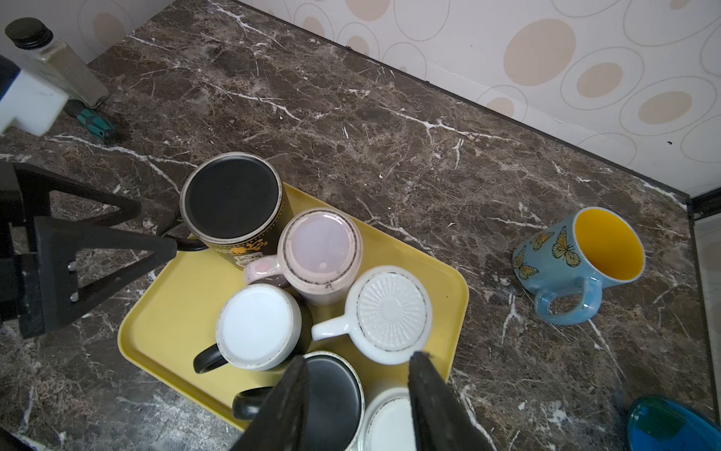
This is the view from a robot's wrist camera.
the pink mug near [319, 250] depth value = 24cm
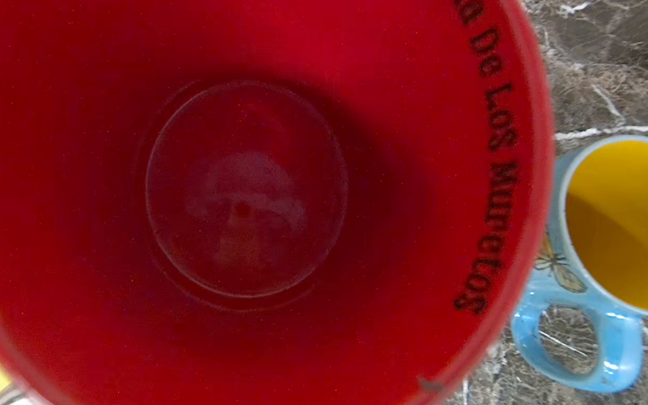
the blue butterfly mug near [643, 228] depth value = 24cm
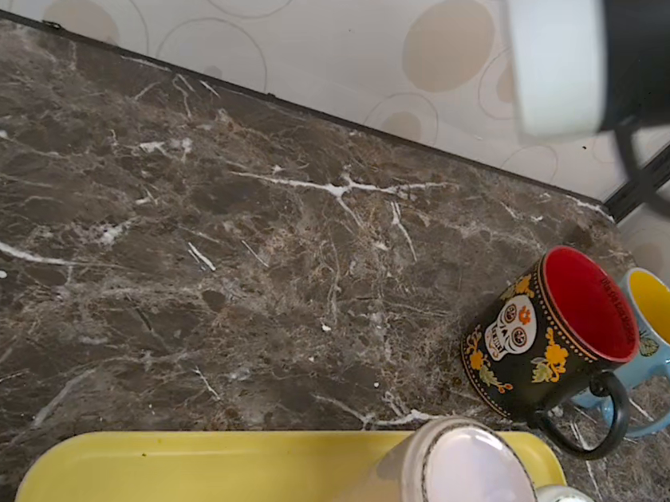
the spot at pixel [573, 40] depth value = 19cm
